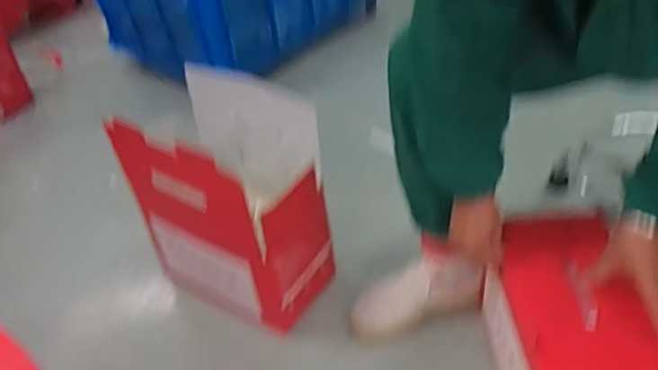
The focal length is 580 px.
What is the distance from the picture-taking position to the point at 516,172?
1273mm

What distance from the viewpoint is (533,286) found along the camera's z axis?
80.4cm

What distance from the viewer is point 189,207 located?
941 millimetres

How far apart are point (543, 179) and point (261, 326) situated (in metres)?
0.684

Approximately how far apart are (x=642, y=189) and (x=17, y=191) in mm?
1287

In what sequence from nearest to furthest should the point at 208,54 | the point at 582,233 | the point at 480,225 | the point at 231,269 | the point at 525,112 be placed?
the point at 480,225 < the point at 582,233 < the point at 231,269 < the point at 525,112 < the point at 208,54

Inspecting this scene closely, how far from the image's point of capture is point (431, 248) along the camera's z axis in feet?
3.158

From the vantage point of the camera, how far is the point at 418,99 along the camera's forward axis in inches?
30.29

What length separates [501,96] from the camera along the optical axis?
745 mm

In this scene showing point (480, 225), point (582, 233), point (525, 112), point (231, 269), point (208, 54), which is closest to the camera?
point (480, 225)

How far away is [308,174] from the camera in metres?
0.921

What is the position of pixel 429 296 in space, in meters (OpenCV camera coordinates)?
(0.169, 0.189, 0.987)

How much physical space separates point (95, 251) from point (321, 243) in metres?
0.706

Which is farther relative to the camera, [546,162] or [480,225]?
[546,162]

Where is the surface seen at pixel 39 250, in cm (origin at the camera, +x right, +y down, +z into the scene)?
(-68.7, 15.5, 138.6)

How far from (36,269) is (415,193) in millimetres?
968

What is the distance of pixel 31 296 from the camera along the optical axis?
4.472 ft

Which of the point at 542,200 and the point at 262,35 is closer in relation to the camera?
the point at 542,200

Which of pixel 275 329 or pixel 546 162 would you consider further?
pixel 546 162

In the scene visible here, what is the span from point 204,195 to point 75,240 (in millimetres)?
699

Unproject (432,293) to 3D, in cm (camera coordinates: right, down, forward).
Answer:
(17.4, 18.2, 98.2)

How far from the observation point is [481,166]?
78.0 centimetres

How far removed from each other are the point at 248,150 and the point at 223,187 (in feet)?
0.900
